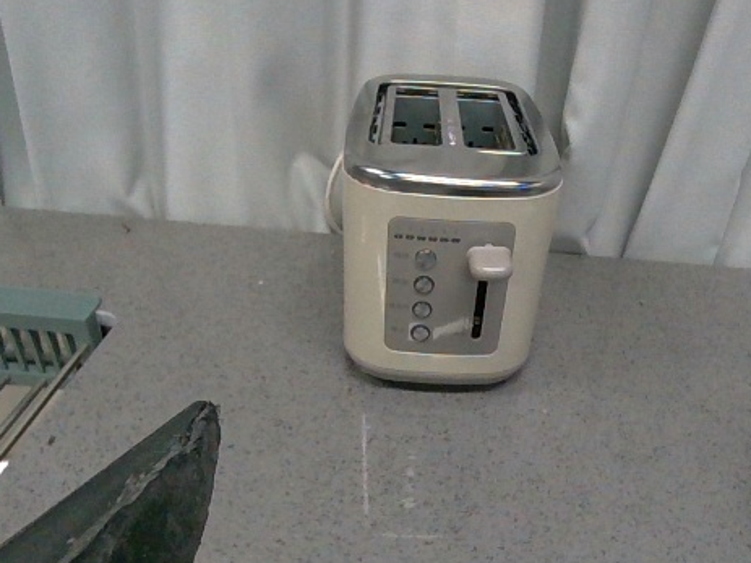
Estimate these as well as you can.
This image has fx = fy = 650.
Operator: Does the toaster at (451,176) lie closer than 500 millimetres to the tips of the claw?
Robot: yes
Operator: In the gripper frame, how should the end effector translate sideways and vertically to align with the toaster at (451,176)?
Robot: right 9 millimetres and down 66 millimetres
